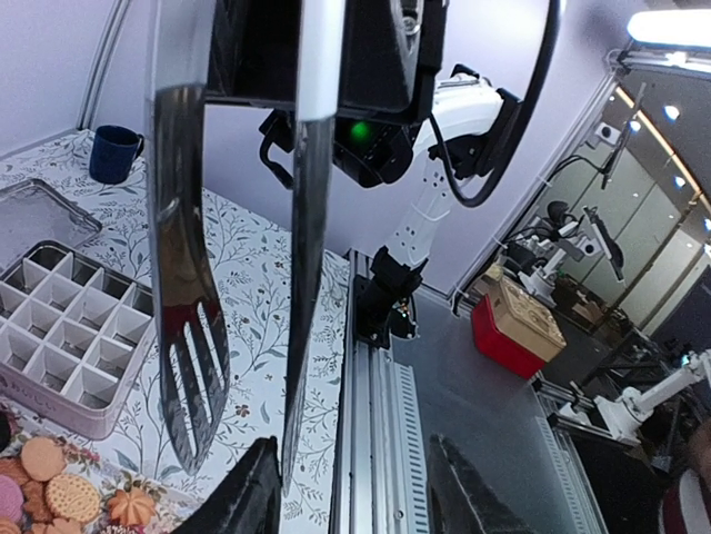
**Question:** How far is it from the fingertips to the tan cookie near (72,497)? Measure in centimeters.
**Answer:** 28.4

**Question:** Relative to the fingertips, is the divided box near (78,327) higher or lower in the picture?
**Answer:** higher

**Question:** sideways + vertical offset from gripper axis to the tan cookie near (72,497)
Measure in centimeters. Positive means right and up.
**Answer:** -22.4, -17.0

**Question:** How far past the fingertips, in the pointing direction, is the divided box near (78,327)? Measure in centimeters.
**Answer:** 18.4

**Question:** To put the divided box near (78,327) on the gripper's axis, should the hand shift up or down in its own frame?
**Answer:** down

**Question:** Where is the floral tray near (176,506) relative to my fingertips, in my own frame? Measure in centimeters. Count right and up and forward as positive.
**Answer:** -16.0, -22.7, 8.4

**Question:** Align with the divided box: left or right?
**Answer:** left

